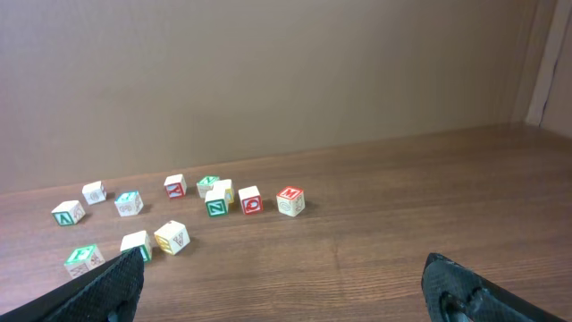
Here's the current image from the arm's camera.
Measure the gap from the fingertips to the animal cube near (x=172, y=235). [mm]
I estimate 328 mm.
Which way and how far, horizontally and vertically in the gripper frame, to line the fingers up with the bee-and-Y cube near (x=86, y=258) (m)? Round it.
Shift 0.25 m to the left and 0.19 m down.
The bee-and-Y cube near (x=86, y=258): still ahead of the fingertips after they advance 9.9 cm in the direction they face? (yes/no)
yes
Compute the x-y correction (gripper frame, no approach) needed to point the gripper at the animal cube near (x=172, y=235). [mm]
Aligning the claw with the animal cube near (x=172, y=235) in gripper coordinates takes 148 mm to the left and 178 mm down.
